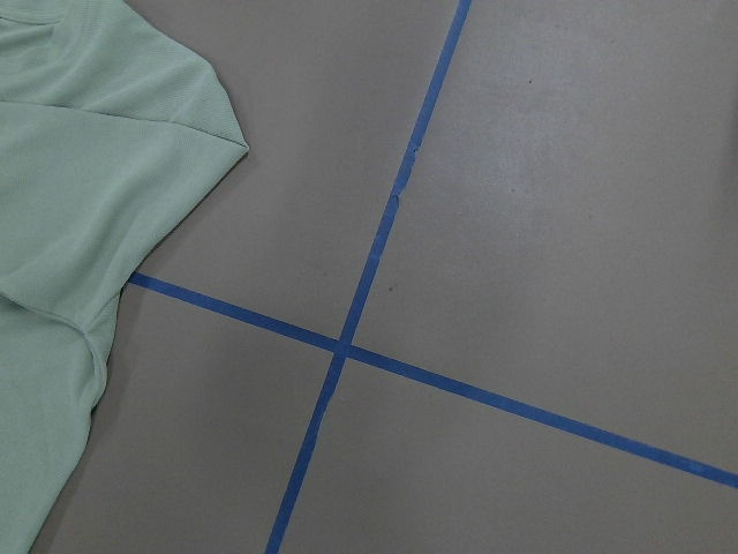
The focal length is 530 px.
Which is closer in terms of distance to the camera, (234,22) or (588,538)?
(588,538)

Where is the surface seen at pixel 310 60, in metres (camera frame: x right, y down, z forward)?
(-0.052, -0.187, 0.464)

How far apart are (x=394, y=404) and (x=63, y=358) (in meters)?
0.263

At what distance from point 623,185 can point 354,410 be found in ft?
0.930

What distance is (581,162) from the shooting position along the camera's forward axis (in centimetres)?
44.1

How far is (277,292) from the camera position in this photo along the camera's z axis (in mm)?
428

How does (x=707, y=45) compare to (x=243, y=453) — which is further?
(x=707, y=45)

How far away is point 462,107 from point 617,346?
0.231m

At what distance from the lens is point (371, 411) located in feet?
1.345

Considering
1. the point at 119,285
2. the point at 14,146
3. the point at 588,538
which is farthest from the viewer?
the point at 14,146

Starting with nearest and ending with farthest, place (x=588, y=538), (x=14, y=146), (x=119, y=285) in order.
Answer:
(x=588, y=538)
(x=119, y=285)
(x=14, y=146)

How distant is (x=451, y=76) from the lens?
0.458m

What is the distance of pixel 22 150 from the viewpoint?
45.1 centimetres

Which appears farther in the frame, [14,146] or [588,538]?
[14,146]

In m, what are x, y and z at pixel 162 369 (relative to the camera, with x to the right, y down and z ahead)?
(-0.164, 0.074, 0.419)

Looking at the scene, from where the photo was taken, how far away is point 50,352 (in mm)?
421

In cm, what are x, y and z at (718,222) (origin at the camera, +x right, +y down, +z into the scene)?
(28.1, -4.3, 42.9)

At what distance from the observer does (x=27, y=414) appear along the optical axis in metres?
0.413

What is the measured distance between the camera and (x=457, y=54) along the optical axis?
0.461 metres

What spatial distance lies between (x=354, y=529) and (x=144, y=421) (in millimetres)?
180

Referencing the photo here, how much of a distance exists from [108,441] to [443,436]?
0.844 feet

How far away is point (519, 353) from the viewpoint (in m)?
0.415

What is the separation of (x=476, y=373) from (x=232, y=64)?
0.334 metres
